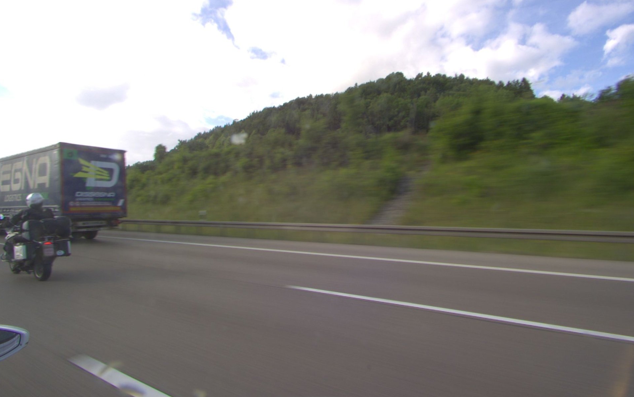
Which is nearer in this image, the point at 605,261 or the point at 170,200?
the point at 605,261

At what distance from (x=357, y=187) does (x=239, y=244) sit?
33.1 ft

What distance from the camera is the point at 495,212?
609 inches

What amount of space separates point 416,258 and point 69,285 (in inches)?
328

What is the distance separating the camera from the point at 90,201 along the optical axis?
1299cm

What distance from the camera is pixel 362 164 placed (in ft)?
76.5

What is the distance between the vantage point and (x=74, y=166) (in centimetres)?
1261

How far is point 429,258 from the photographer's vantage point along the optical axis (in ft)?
31.0

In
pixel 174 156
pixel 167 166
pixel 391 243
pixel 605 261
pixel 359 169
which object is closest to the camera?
pixel 605 261

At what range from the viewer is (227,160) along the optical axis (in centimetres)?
3780

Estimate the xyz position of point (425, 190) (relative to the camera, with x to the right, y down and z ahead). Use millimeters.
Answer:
(6569, -450, 19808)

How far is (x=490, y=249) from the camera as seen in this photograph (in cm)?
1177

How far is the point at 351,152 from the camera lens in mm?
27258

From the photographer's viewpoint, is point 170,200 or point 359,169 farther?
point 170,200

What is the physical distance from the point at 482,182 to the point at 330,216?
8.41 m

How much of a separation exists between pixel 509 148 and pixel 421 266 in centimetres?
1705

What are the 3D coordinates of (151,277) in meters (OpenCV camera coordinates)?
(-3.60, 1.66, 7.05)

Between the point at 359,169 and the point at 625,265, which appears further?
the point at 359,169

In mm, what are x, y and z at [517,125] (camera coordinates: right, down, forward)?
(13345, -4668, 21801)

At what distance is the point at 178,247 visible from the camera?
12701 millimetres

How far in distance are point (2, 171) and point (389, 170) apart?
71.9 feet

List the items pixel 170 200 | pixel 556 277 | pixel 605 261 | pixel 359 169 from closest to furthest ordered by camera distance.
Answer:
pixel 556 277, pixel 605 261, pixel 359 169, pixel 170 200

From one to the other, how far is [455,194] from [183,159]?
3165cm
